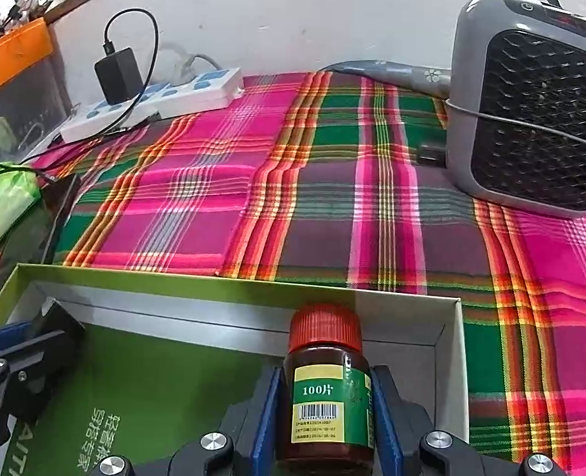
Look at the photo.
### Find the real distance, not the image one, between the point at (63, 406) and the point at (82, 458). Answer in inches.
~1.2 inches

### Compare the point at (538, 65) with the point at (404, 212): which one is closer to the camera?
the point at (538, 65)

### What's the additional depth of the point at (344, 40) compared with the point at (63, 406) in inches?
~9.7 inches

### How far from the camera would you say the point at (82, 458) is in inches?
~4.2 inches

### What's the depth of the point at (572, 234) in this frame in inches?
~6.6 inches

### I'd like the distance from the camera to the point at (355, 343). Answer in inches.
~4.3 inches

